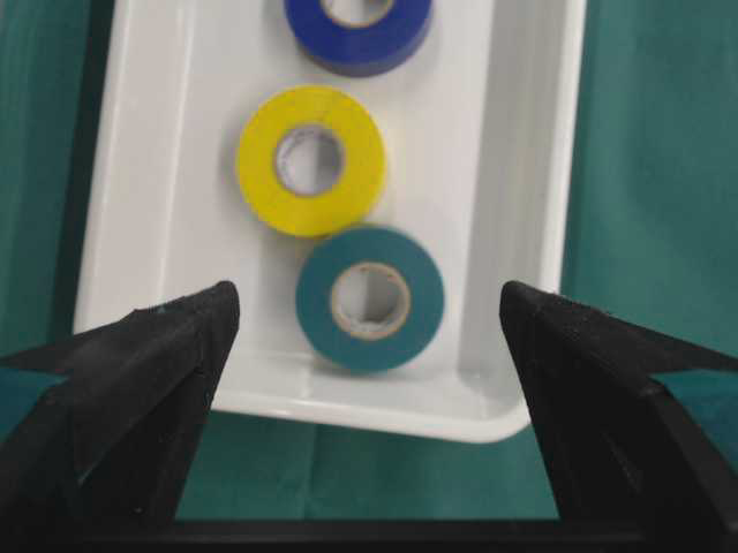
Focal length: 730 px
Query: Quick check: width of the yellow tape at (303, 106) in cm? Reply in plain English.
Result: Around 7.3 cm across.
